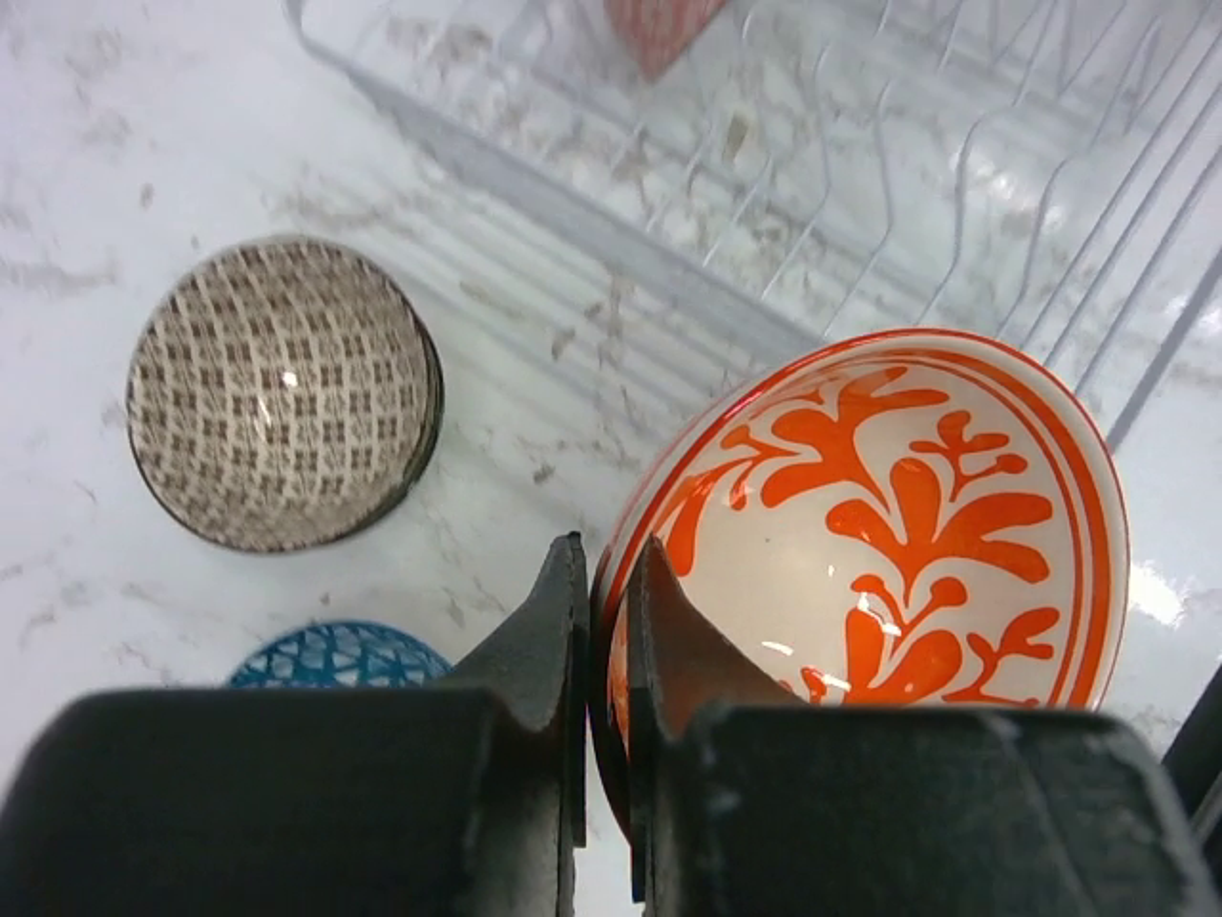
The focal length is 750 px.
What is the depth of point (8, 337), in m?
0.368
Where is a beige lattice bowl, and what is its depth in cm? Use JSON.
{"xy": [287, 377], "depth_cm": 32.0}
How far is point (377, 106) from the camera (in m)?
0.370
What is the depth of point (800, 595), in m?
0.177
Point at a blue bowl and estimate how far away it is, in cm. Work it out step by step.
Pixel: (340, 654)
Endpoints: (254, 654), (436, 654)
Size in pixels = 436 - 254 = 182 px
Real size ≈ 6.9 cm
Distance from the camera = focal length * real size / size in pixels = 750 * 6.9 / 182 = 28.4 cm
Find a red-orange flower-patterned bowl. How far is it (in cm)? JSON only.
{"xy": [892, 520], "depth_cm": 17.5}
